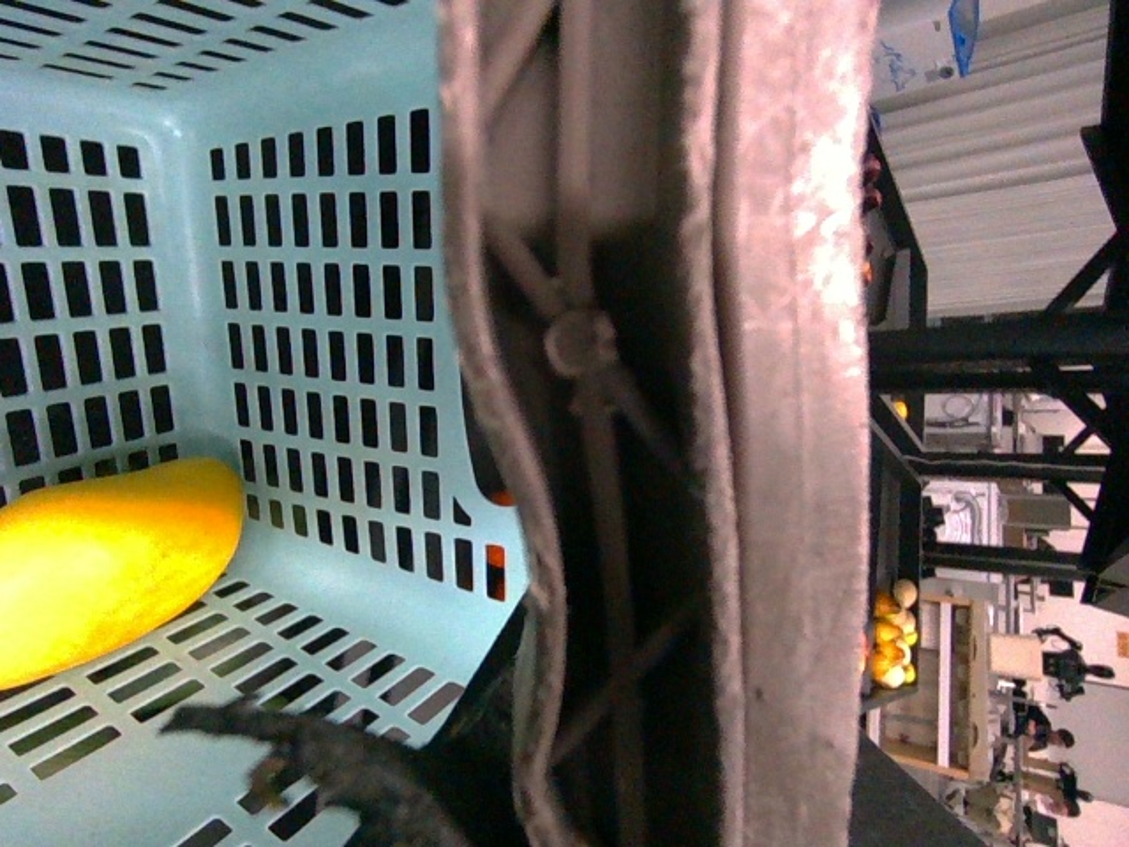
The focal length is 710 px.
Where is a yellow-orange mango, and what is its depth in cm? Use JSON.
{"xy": [106, 565], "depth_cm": 25.7}
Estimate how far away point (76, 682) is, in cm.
24.9
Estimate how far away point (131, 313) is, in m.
0.287
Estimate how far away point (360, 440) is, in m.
0.285
